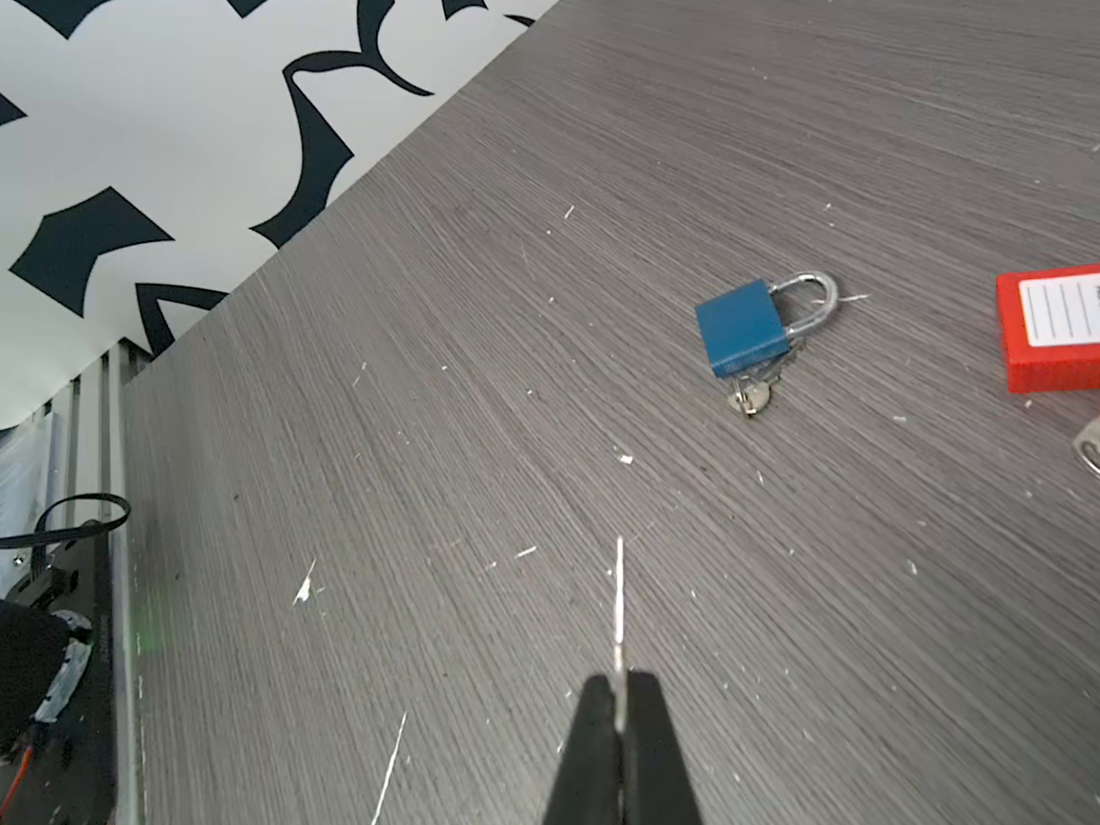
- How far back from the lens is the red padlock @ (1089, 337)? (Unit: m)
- 0.213 m.
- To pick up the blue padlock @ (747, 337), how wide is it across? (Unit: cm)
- 3.6 cm.
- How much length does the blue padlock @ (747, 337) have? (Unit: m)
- 0.067 m.
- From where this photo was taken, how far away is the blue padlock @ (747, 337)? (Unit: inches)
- 11.0 in.
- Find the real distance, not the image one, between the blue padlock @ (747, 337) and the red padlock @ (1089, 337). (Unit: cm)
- 12.1 cm.
